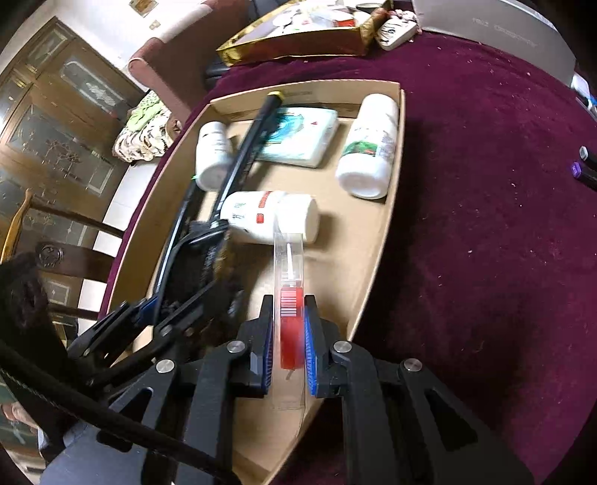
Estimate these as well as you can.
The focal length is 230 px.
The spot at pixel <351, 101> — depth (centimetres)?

I'd estimate 15.6 cm.

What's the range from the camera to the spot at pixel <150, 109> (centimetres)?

Depth: 142.5 cm.

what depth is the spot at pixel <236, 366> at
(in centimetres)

About 6.9 cm.

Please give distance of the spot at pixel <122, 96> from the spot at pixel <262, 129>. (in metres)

Just about 3.198 m.

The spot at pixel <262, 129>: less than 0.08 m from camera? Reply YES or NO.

NO

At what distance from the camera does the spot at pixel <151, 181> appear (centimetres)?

It's 26.0 cm away.

